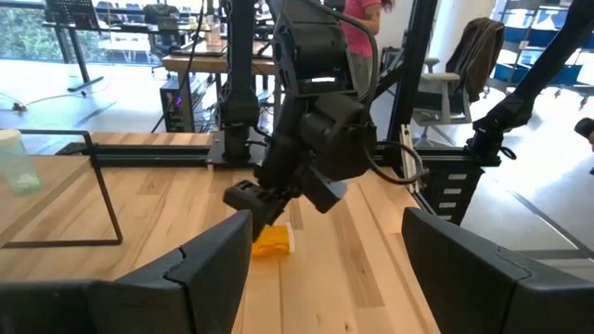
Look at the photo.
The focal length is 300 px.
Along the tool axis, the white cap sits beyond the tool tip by 17 centimeters.
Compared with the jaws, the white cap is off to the left.
